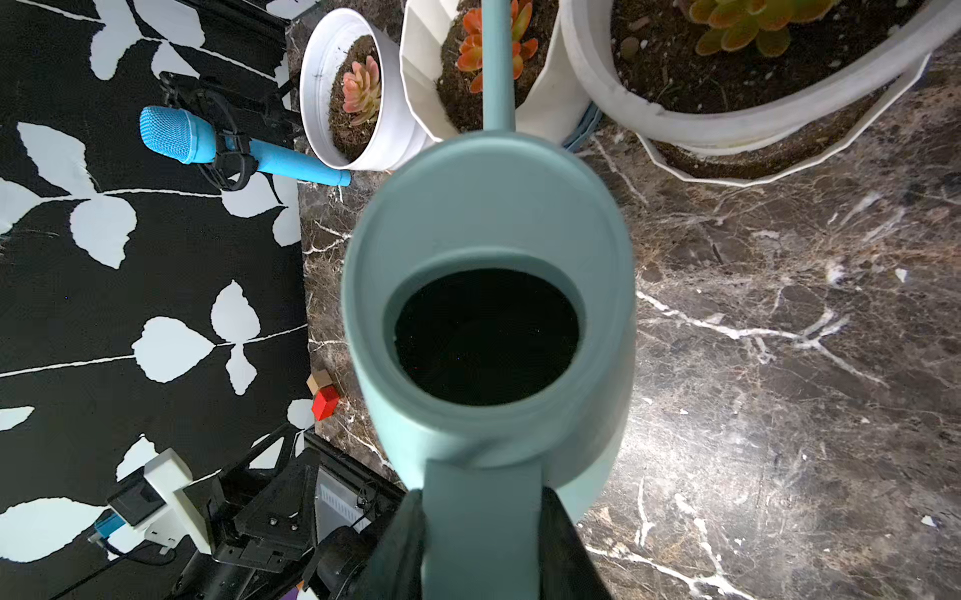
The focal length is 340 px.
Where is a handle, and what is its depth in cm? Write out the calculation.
Pixel: (458, 565)
Edges: (426, 530), (537, 531)
Apparent size = √((537 − 426)² + (531 − 530)²) = 111 px
Real size ≈ 2.4 cm
Depth = focal length × real size / apparent size = 340 × 2.4 / 111 = 7.4 cm
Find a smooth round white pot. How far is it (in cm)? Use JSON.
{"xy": [398, 140], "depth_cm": 33.5}
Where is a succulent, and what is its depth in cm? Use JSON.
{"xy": [362, 82], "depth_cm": 33.3}
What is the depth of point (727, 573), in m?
0.30
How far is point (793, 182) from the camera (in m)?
0.24
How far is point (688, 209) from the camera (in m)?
0.28
